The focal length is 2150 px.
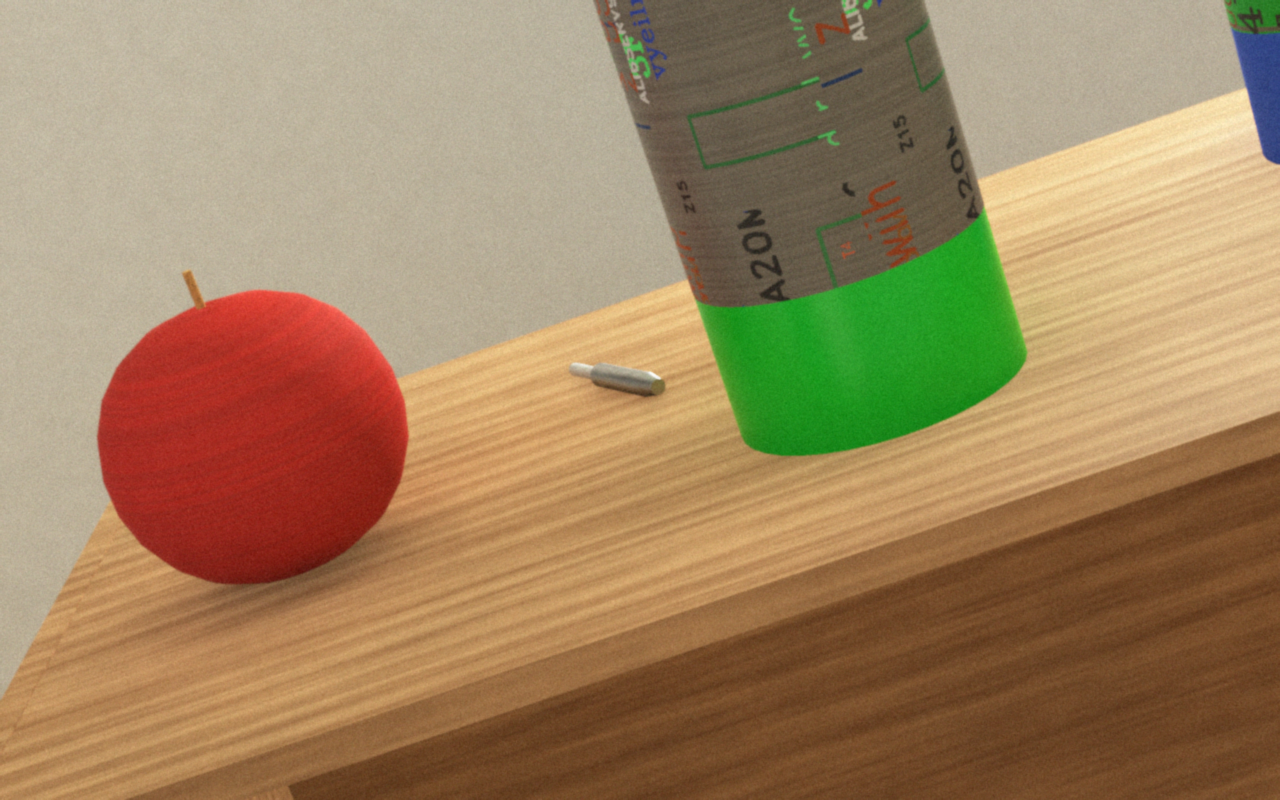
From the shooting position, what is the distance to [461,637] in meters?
0.49

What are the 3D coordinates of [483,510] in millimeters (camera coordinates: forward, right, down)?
(566, -41, 29)

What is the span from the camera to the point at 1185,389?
1.584ft

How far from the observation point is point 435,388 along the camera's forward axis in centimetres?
69.9

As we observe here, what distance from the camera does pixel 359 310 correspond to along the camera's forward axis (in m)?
4.78

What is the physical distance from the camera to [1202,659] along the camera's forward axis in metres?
0.77

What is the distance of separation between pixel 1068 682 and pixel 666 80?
0.35m

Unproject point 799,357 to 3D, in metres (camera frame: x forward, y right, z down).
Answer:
(0.513, 0.038, -0.010)

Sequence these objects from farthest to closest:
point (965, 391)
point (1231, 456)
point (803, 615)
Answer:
point (803, 615) > point (965, 391) > point (1231, 456)

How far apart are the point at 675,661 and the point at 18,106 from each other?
3.75 meters

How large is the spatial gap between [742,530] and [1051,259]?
0.16 m

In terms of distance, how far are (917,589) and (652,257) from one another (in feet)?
15.21

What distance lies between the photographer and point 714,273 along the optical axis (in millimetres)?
518

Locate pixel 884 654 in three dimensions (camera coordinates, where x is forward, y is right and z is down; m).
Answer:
(0.762, 0.087, 0.090)

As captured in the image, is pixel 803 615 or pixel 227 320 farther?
pixel 803 615

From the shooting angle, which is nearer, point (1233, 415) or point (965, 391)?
point (1233, 415)

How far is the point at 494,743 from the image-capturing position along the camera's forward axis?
30.04 inches

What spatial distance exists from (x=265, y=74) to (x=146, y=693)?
13.845ft

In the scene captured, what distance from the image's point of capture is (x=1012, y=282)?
600mm

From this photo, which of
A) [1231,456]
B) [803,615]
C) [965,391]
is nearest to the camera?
[1231,456]

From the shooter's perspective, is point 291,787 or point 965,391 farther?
point 291,787

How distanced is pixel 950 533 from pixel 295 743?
0.15m

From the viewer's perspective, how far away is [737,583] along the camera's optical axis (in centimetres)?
46.4
